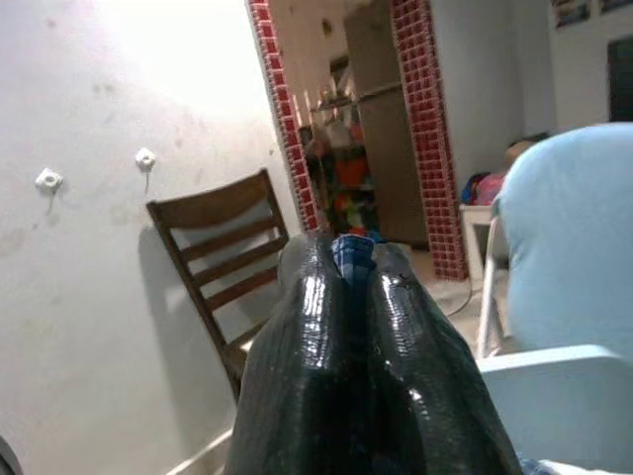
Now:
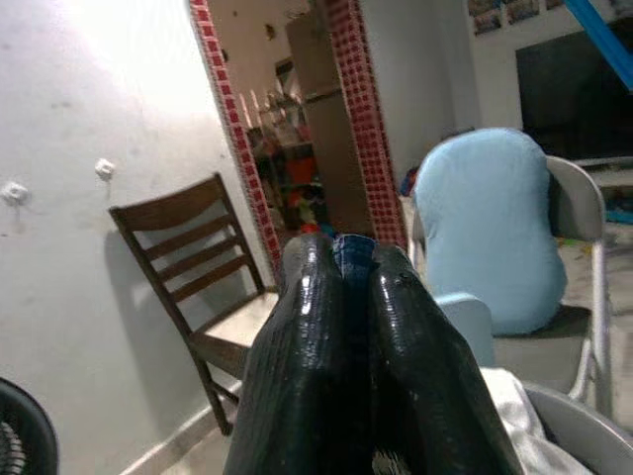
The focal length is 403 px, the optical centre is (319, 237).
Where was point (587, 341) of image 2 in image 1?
out of view
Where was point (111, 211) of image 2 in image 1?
[148, 205]
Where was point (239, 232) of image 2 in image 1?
[284, 234]
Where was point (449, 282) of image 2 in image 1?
[543, 314]
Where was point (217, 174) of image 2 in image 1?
[264, 170]
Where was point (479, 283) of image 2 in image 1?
[585, 320]
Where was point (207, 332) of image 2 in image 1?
[243, 345]
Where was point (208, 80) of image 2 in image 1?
[260, 68]
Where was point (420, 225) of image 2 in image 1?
[504, 240]
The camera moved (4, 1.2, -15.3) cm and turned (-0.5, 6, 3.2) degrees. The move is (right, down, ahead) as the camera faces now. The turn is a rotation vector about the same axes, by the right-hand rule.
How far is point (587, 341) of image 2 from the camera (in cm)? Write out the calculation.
Same point in image 1: out of view, so can't triangulate
Depth by eye ≈ 80.8 cm
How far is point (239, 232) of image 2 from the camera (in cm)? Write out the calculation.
Same point in image 1: (284, 234)
Lens distortion: small
Corrected for the turn = (284, 234) rotated by (0.5, -6, -3.2) degrees = (241, 234)
Shift in x = 241 − 239 = 2 px, too small to triangulate
Depth by eye ≈ 144.0 cm
